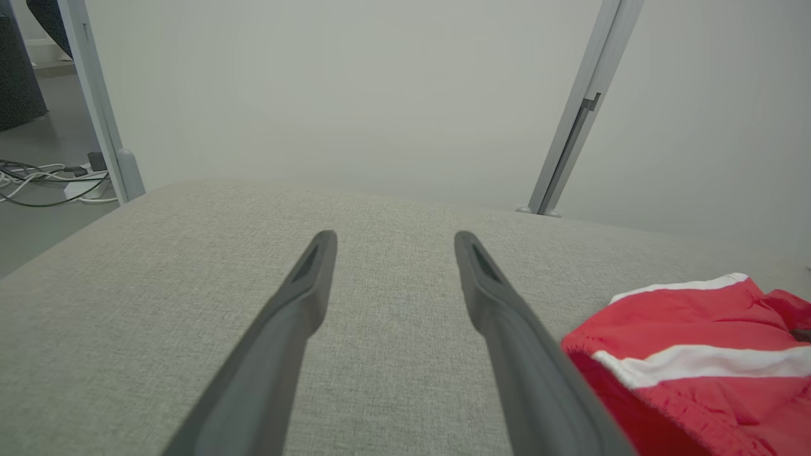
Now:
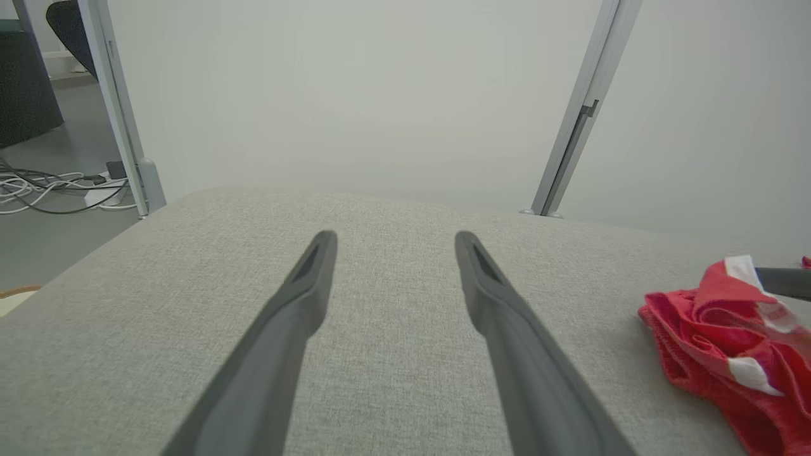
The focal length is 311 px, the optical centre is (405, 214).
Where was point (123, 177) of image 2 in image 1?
[104, 169]
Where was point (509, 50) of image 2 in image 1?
[508, 38]
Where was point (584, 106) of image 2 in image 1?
[585, 100]
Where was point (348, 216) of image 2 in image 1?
[329, 213]
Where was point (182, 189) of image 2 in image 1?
[162, 181]
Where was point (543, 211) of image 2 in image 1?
[541, 210]
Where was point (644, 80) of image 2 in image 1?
[648, 72]
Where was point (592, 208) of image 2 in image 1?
[591, 207]
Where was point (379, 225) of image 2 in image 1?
[363, 224]
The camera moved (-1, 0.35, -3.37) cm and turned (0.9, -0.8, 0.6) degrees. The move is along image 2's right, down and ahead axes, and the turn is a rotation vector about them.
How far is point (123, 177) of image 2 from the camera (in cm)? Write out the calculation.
In image 1: (104, 169)
Lens distortion: too large to triangulate
Depth by eye ≈ 114.2 cm
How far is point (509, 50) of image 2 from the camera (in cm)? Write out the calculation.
In image 1: (508, 38)
Lens distortion: small
Corrected for the turn = (508, 38) rotated by (-0.9, 0.8, -0.6) degrees = (510, 43)
Disparity in y = 43 − 50 = -7 px, too small to triangulate
Depth by eye ≈ 60.2 cm
